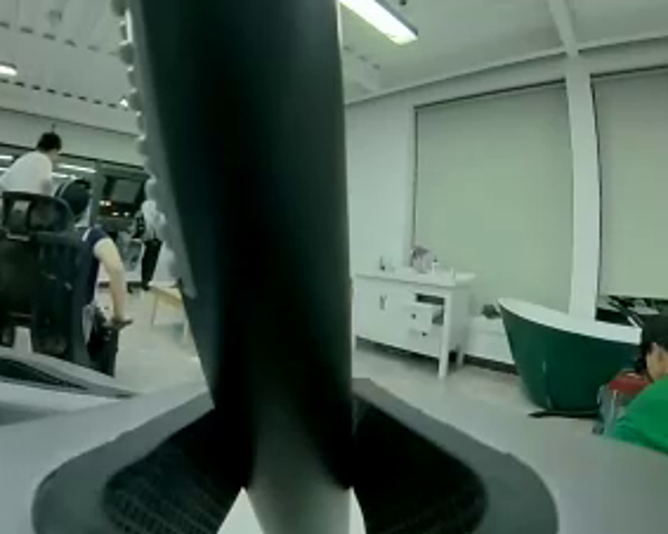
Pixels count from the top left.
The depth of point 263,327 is 0.07 m.
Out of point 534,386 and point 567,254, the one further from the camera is point 567,254.
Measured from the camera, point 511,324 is 2.50 m away.
